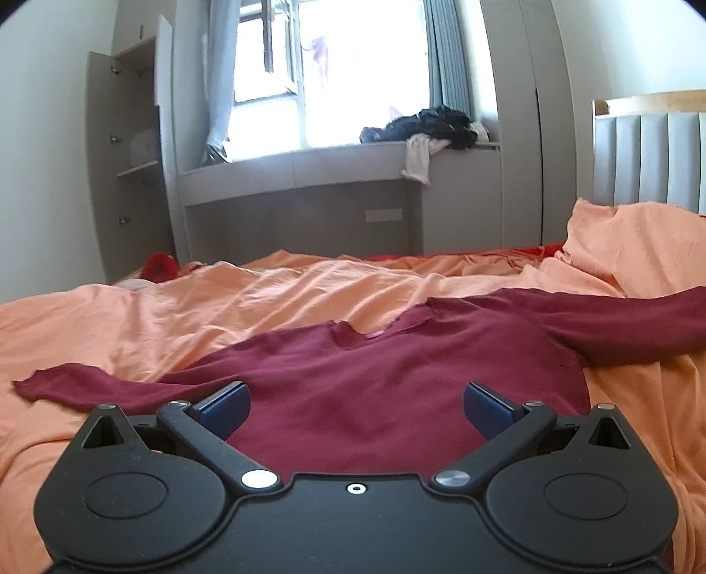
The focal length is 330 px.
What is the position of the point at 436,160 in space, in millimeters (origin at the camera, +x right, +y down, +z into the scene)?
(412, -770, 1617)

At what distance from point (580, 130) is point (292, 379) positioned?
211.5 centimetres

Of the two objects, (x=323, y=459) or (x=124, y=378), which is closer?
(x=323, y=459)

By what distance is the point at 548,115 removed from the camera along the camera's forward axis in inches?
58.73

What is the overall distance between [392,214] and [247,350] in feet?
6.53

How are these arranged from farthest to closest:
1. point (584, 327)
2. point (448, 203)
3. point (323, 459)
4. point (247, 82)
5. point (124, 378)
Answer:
point (247, 82)
point (448, 203)
point (124, 378)
point (584, 327)
point (323, 459)

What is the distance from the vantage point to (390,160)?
163.8 centimetres

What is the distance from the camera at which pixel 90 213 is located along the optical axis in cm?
143.1

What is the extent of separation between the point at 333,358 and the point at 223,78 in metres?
2.30

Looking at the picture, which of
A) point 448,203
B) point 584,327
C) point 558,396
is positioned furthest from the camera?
point 448,203

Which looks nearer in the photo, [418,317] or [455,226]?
[418,317]

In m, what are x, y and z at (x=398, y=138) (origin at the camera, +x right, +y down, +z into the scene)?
(0.215, -0.912, 1.647)

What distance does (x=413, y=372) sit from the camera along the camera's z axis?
0.33m

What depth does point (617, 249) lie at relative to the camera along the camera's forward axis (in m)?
0.52

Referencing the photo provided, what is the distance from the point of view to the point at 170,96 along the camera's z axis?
1.39 meters

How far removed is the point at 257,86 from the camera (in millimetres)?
2032

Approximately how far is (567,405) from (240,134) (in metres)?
2.60

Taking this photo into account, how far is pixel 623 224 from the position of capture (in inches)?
21.88

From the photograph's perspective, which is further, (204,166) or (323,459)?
(204,166)

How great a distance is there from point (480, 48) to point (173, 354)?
2.19m

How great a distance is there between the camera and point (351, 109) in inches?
85.46

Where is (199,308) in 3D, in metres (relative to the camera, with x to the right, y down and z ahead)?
(-0.333, 0.008, 0.633)

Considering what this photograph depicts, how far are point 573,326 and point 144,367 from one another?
0.65m
